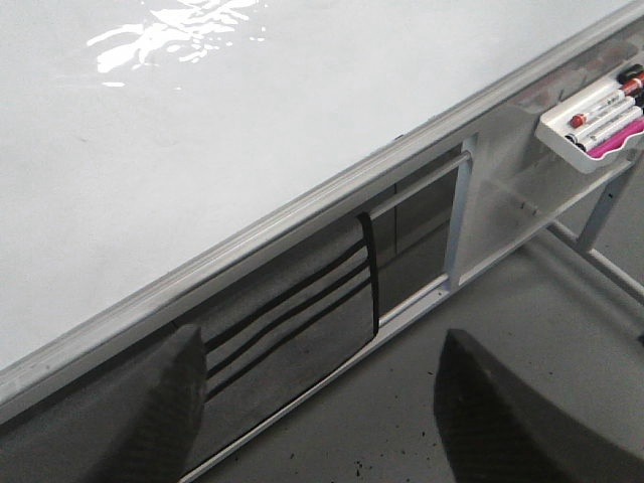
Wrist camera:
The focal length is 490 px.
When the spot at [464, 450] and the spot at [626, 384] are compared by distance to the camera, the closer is the spot at [464, 450].
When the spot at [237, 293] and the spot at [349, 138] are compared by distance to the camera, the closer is the spot at [349, 138].
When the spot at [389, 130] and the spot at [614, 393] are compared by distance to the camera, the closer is the spot at [389, 130].
